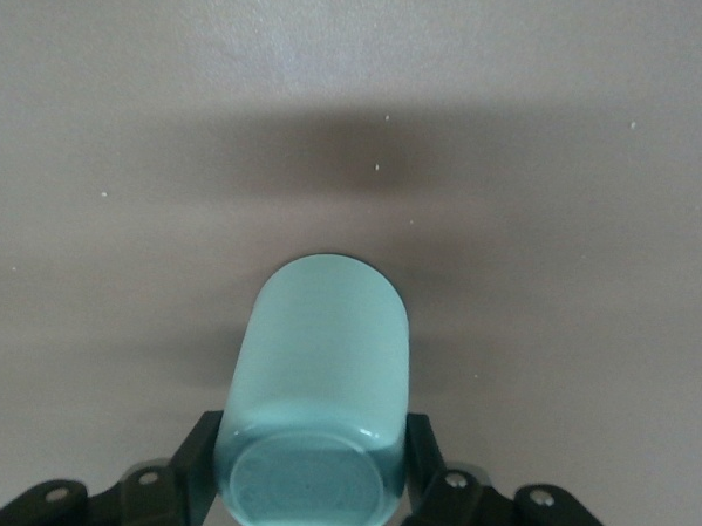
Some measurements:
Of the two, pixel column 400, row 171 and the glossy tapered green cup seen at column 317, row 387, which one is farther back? pixel column 400, row 171
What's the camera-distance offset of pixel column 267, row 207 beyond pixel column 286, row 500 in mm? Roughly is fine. 53
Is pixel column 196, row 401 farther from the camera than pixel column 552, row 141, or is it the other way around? pixel column 196, row 401
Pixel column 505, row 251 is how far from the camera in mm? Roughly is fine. 184
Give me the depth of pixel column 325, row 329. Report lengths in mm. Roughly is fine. 148
